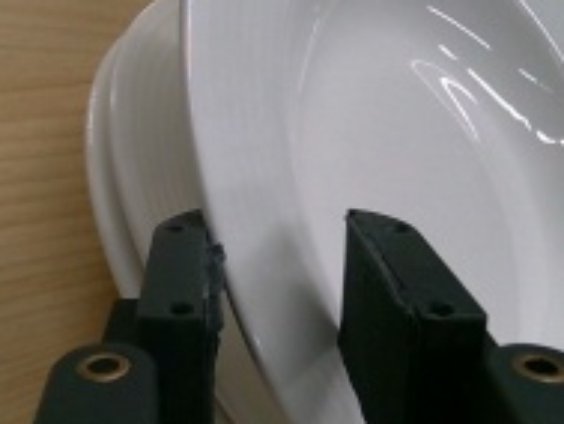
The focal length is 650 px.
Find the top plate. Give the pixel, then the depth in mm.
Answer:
(428, 97), 212 mm

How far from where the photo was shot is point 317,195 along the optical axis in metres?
0.168

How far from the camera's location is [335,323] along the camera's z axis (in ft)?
0.355

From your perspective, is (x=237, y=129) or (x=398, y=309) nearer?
(x=398, y=309)

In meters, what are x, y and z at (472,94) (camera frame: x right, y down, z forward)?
(0.063, -0.039, 0.222)

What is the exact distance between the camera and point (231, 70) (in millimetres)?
109

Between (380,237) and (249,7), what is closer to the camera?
(380,237)

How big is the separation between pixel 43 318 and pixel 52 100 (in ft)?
0.260

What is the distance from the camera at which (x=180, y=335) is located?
2.85 inches

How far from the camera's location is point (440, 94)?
21.6 centimetres

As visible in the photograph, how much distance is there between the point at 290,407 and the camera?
92mm

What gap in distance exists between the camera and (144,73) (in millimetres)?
152

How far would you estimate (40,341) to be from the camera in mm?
145

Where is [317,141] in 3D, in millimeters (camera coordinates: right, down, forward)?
(9, -19, 175)

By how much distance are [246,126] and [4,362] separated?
0.078 meters

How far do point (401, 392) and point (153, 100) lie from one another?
0.095 m

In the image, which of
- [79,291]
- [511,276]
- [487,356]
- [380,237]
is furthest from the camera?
[511,276]

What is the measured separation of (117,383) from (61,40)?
0.184 m
